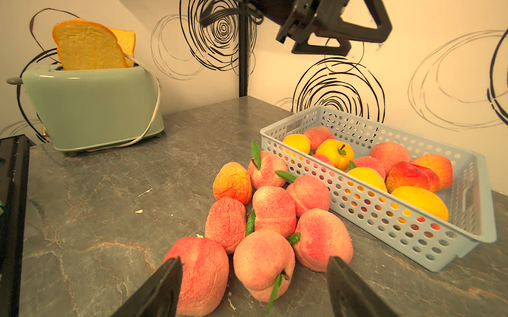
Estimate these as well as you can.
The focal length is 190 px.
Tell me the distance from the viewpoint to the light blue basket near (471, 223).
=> 24.5cm from the camera.
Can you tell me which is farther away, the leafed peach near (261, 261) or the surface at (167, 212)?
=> Farther: the surface at (167, 212)
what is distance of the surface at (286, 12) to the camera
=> About 20.7cm from the camera.
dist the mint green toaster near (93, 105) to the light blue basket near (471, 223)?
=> The distance is about 66.6cm.
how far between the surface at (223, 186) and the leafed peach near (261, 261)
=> 13.6cm or so.
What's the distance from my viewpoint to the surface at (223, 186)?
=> I'd say 30.5cm.
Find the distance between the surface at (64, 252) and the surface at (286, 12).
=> Roughly 39.9cm in a straight line.
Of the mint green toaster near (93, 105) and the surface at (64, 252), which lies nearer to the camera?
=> The surface at (64, 252) is closer.
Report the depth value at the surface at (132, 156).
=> Depth: 44.5cm.
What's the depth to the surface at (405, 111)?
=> I'd say 51.4cm.
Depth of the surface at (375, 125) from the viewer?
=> 45.7cm or so.
